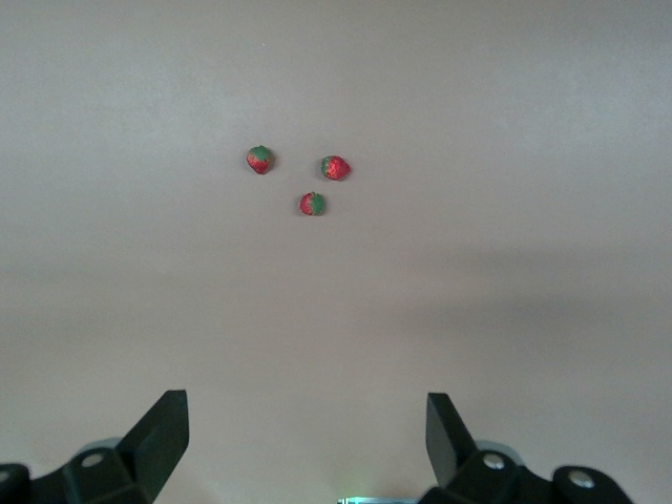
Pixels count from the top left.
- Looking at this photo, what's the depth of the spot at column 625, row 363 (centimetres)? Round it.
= 63
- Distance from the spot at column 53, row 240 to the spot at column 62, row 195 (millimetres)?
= 71
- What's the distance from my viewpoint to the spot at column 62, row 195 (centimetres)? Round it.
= 58
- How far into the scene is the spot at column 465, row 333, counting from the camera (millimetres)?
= 622
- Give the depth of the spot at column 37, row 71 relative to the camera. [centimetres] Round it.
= 54
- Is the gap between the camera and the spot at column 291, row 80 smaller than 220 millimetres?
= no
